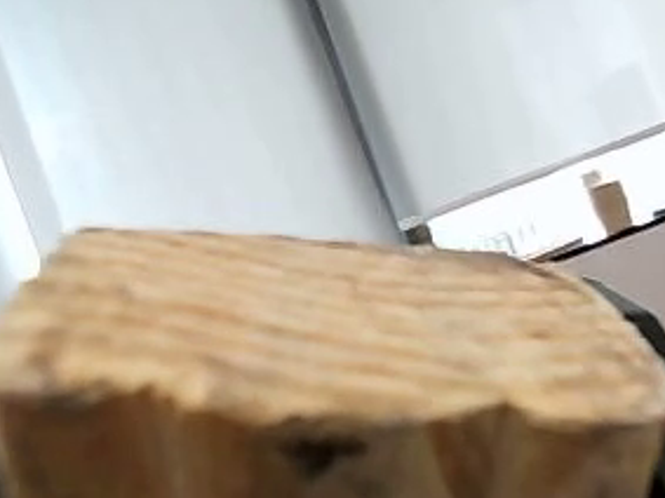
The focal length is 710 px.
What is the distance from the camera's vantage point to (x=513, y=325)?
0.063 metres

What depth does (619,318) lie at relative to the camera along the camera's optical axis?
0.217ft

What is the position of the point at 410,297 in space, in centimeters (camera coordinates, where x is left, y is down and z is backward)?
(-0.7, 0.4, -6.6)

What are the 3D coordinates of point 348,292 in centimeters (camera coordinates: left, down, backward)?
(-0.2, 0.4, -6.6)

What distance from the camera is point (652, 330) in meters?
0.067

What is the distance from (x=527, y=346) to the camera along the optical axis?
0.061m

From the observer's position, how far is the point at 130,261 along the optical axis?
2.66 inches

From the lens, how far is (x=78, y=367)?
0.056 metres

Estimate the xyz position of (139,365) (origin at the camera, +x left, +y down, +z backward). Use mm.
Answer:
(15, 9, -57)

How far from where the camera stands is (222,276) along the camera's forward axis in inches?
2.61

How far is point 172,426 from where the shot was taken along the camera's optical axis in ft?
0.179

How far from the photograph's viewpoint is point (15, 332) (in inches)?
2.33
